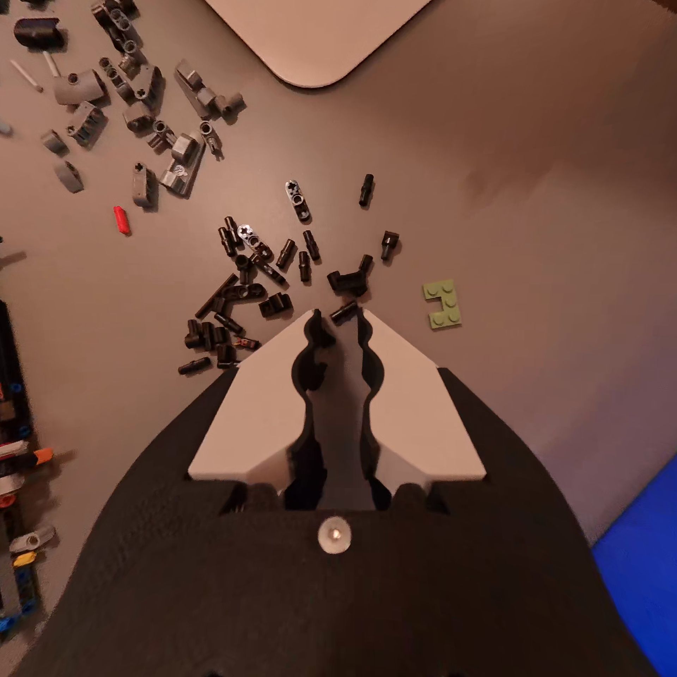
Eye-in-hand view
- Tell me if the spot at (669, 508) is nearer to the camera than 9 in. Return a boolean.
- true
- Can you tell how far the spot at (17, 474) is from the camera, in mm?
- Estimated at 146 mm.
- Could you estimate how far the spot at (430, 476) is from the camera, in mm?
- Its depth is about 63 mm.
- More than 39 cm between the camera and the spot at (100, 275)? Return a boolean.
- false
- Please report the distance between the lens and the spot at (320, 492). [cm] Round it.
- Depth: 15 cm.
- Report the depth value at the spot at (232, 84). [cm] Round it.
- About 17 cm from the camera.
